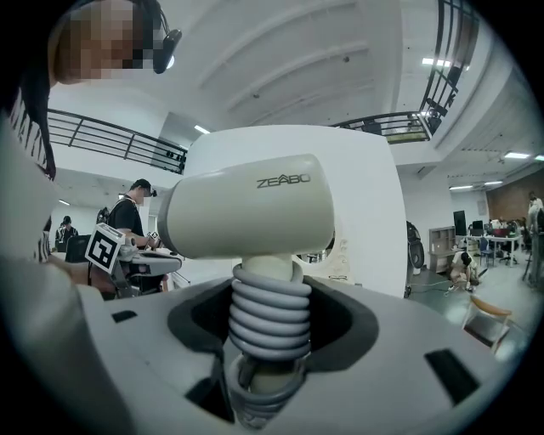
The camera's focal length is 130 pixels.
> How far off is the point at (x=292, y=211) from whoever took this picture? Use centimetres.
Looks like 7.4 cm.
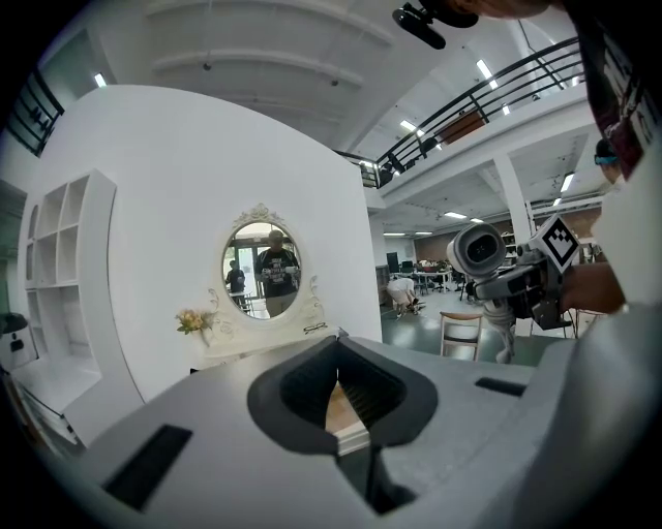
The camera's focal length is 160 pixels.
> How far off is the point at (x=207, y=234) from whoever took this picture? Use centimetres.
Looks like 69.6 cm.
